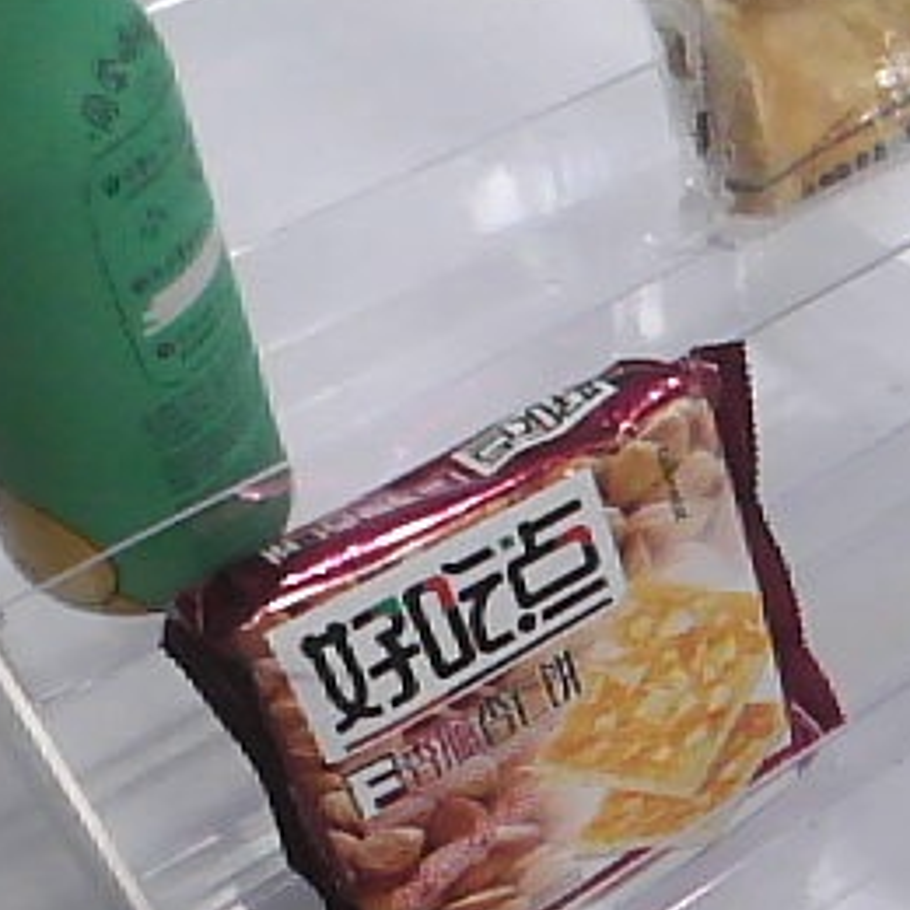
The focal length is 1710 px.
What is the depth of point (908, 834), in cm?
45.9
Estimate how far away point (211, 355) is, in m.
0.350
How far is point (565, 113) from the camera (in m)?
0.681
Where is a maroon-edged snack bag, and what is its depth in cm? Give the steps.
Position in the image: (502, 680)
Opposite edges: (276, 809), (772, 543)
Span in pixels = √((772 − 276)² + (809 − 543)²) = 563 px
Physical span ≈ 13.4 cm
Depth = focal length × physical span ÷ span in pixels = 1710 × 13.4 ÷ 563 = 40.7 cm
